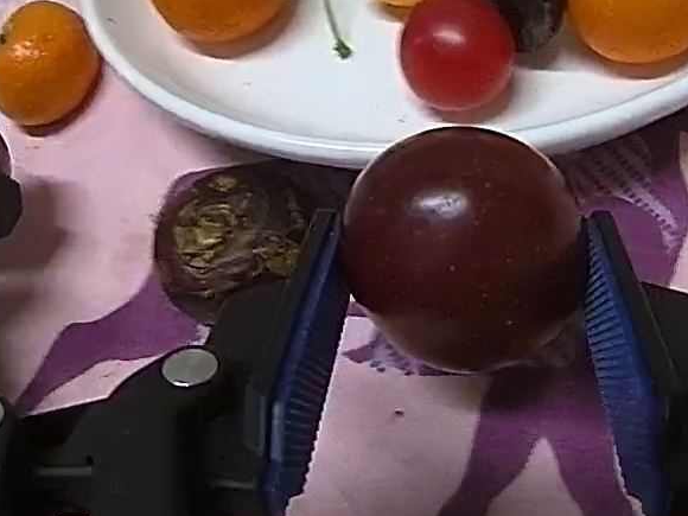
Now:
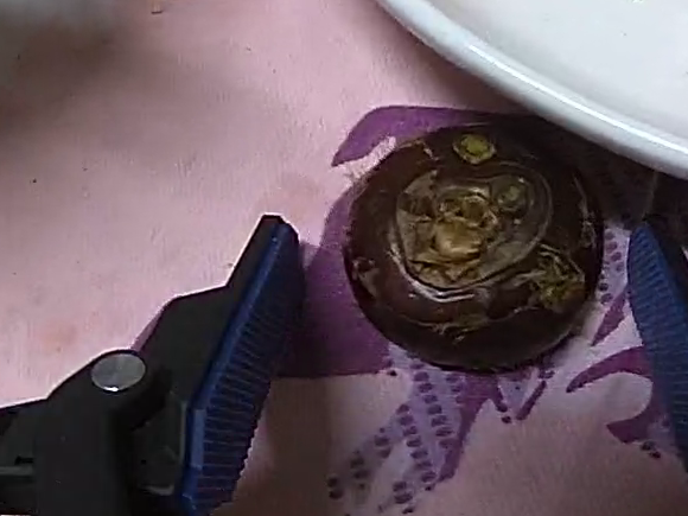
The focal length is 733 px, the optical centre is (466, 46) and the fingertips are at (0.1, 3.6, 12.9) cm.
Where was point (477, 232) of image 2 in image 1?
[221, 229]
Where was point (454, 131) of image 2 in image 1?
[212, 175]
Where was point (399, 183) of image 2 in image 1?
[175, 212]
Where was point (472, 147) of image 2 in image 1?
[221, 182]
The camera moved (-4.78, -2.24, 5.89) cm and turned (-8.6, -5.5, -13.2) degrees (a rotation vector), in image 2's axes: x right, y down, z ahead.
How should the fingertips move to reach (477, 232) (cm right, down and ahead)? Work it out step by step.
Match in image 1: (221, 229)
Lens distortion: too large to triangulate
Depth ≈ 10.7 cm
Right of the camera = (x − centre x) × depth ÷ focal length = (477 − 466) × 10.7 ÷ 733 = 0.2 cm
Down from the camera = (y − centre y) × depth ÷ focal length = (232 − 46) × 10.7 ÷ 733 = 2.7 cm
Offset = (right, down, depth) − fingertips = (0.2, 2.7, 10.7) − (0.1, 3.6, 12.9) = (0.1, -0.9, -2.2) cm
Between the fingers? maybe
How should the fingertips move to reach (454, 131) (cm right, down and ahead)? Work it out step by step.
Match in image 1: (212, 175)
Lens distortion: too large to triangulate
Depth ≈ 12.4 cm
Right of the camera = (x − centre x) × depth ÷ focal length = (454 − 466) × 12.4 ÷ 733 = -0.2 cm
Down from the camera = (y − centre y) × depth ÷ focal length = (131 − 46) × 12.4 ÷ 733 = 1.4 cm
Offset = (right, down, depth) − fingertips = (-0.2, 1.4, 12.4) − (0.1, 3.6, 12.9) = (-0.3, -2.2, -0.5) cm
Between the fingers? no
